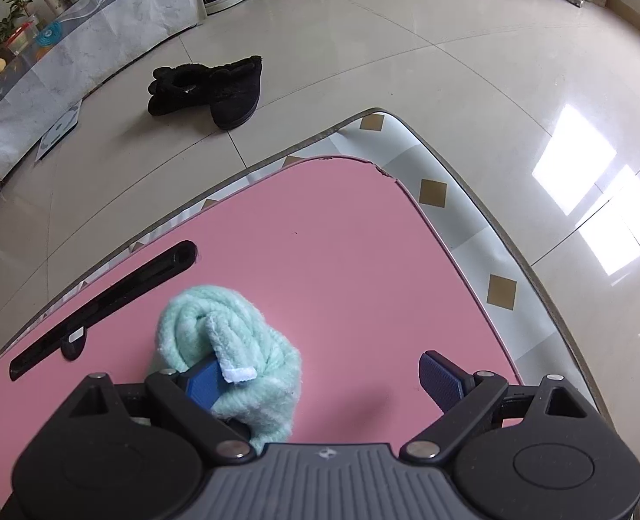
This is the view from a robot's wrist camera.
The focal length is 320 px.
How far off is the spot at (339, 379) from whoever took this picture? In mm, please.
171 millimeters.
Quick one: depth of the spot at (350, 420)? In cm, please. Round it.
16 centimeters.
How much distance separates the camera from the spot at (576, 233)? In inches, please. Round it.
17 inches.
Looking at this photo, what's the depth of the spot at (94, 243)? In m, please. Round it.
0.62 meters.
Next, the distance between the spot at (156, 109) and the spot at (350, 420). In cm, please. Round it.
90 centimeters.
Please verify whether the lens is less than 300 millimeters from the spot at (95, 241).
No.
